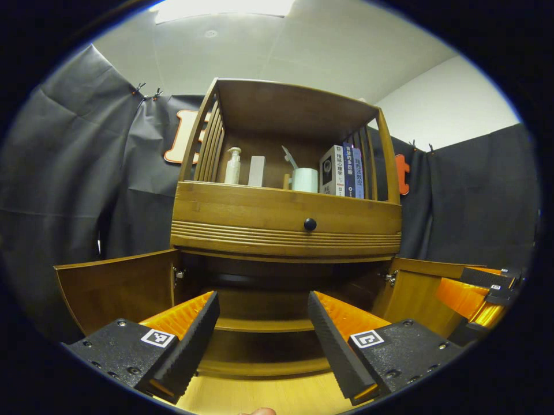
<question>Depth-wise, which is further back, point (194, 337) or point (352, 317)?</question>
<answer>Point (352, 317)</answer>
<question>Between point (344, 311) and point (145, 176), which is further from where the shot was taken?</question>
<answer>Point (145, 176)</answer>
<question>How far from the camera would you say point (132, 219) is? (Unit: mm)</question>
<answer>605 millimeters</answer>
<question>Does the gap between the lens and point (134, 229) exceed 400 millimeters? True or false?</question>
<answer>True</answer>
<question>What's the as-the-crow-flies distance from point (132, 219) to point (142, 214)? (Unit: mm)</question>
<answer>61 millimeters</answer>
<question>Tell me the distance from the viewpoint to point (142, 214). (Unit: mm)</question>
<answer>615 millimeters</answer>
